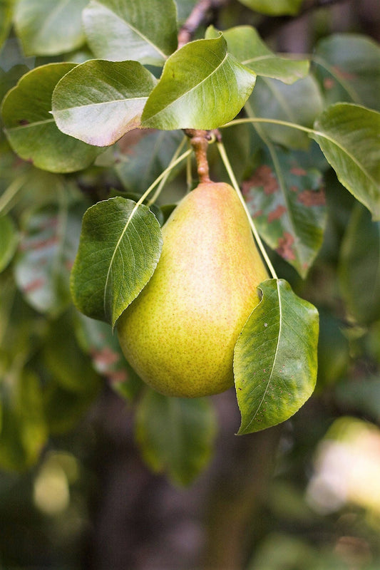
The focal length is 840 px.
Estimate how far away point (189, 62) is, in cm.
36.5
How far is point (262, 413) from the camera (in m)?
0.37
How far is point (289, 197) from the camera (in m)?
0.49
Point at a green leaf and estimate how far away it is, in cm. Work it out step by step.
Position in the image: (275, 358)
Endpoints: (262, 429), (288, 283)
Size in the image = √((288 - 262)² + (429 - 283)²) = 148 px
Actual size ≈ 6.5 cm
Depth = focal length · actual size / size in the image = 840 · 6.5 / 148 = 36.9 cm
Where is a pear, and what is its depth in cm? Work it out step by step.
Position in the image: (194, 297)
Endpoints: (167, 393), (227, 184)
Size in the image = √((227 - 167)² + (393 - 184)²) = 217 px
Actual size ≈ 9.9 cm
Depth = focal length · actual size / size in the image = 840 · 9.9 / 217 = 38.3 cm
